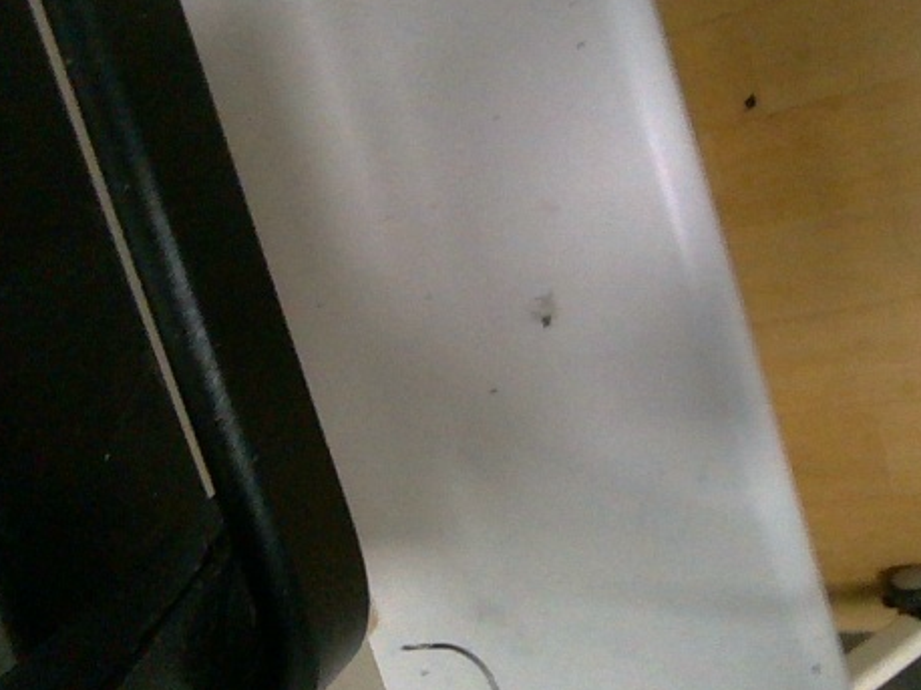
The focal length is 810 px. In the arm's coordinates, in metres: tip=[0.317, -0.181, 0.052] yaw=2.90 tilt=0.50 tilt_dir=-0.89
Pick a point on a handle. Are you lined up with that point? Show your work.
Handle: at (260, 592)
Spot straight below the gripper: (839, 138)
Offset right in the image ≈ -0.024 m
Offset up in the image ≈ -0.007 m
Image right, in the arm's axes = (cos(yaw), sin(yaw)) = (cos(2.90), sin(2.90)) = (-0.971, 0.239)
Image up, in the arm's axes = (-sin(yaw), cos(yaw)) = (-0.239, -0.971)
Move = offset right · image right + offset up · image up = -0.024 · (-0.971, 0.239) + (-0.007) · (-0.239, -0.971) = (0.025, 0.001) m
New position = tip + move = (0.317, -0.181) + (0.025, 0.001) = (0.342, -0.180) m
Length of the move = √(0.025² + 0.001²) = 0.025 m
Lined up (within 0.02 m)? 0.025 ≥ 0.02, so no
